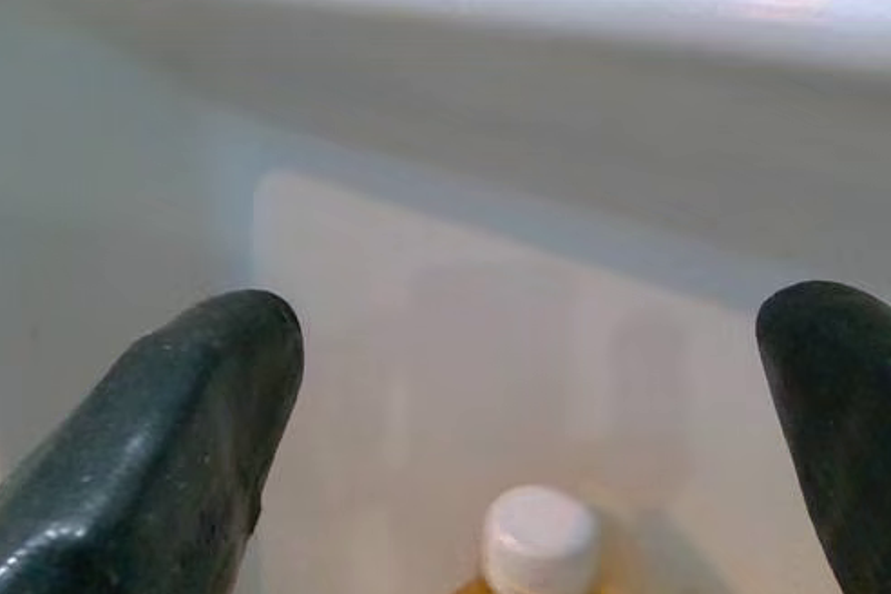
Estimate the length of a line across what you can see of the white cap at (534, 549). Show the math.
True size ≈ 2.8 cm
Edges: (482, 549), (598, 549)
Size in pixels = 598 - 482 = 116 px
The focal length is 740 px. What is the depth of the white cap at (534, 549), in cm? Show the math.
Distance = focal length × true size / size in pixels = 740 × 2.8 / 116 = 17.9 cm
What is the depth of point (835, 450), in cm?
8.1
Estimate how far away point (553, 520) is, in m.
0.176
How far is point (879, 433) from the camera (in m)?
0.072
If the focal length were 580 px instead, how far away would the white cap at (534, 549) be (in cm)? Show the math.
Distance = focal length × true size / size in pixels = 580 × 2.8 / 116 = 14.0 cm
